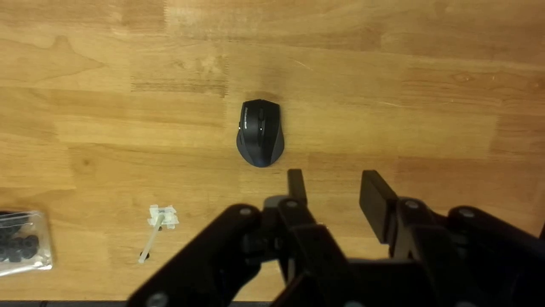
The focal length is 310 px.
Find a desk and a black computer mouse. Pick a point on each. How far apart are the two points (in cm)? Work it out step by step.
Desk: pixel (447, 132), depth: about 49.1 cm
Black computer mouse: pixel (259, 135), depth: about 45.0 cm
Offset in the image plane: about 29.4 cm
Depth offset = 49.1 - 45.0 = 4.1 cm
Straight-line distance = sqrt(offset in the image plane^2 + depth offset^2) = sqrt(29.4^2 + 4.1^2) = 29.7 cm
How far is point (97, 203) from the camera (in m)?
0.499
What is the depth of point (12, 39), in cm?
41.3
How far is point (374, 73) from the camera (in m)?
0.454
